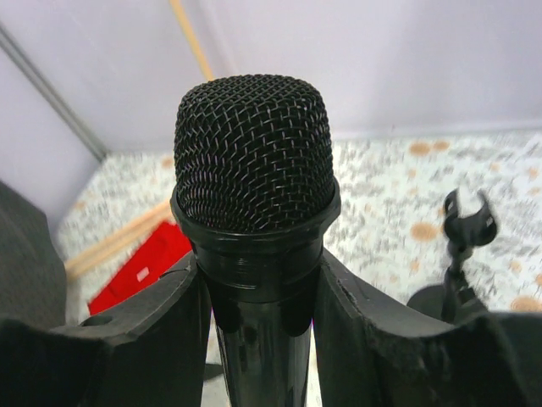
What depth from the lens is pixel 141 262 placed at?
72.9cm

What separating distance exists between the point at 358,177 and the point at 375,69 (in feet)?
0.676

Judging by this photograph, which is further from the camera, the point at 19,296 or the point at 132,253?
the point at 132,253

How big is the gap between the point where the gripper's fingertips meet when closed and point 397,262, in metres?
0.503

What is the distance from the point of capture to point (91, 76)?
87.0 cm

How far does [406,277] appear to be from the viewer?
57.8 centimetres

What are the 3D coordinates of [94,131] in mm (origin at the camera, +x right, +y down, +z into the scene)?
(-502, -206, 1028)

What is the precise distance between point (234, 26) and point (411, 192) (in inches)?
17.81

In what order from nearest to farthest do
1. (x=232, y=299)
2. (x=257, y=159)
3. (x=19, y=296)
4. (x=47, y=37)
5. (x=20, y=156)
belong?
(x=257, y=159) → (x=232, y=299) → (x=19, y=296) → (x=47, y=37) → (x=20, y=156)

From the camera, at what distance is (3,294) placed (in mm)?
613

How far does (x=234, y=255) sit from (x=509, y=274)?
0.573 m

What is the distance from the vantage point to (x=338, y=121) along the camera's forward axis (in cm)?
81.2

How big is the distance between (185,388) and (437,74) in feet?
2.380

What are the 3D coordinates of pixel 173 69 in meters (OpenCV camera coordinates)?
(-0.215, -0.292, 0.799)

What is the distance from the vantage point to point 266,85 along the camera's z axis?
0.095m

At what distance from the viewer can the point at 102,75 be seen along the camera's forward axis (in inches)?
33.78

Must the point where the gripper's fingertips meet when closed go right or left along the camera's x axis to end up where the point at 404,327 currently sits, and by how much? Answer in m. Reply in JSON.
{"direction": "right", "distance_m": 0.028}

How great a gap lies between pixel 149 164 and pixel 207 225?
943 mm

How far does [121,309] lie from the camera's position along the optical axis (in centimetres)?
8.2

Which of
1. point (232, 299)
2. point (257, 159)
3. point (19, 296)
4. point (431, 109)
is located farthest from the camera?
point (431, 109)

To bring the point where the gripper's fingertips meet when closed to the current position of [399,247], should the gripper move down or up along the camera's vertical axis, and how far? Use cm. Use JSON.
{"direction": "down", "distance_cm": 5.3}

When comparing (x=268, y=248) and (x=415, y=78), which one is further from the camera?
(x=415, y=78)

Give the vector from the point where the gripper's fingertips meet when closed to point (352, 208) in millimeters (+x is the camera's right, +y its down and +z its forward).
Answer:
(157, -11, 545)

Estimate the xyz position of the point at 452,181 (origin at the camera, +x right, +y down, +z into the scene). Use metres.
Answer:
(0.329, -0.041, 0.669)

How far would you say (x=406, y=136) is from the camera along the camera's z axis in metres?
0.774

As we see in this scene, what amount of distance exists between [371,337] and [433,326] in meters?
0.014

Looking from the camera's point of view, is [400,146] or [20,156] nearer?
[400,146]
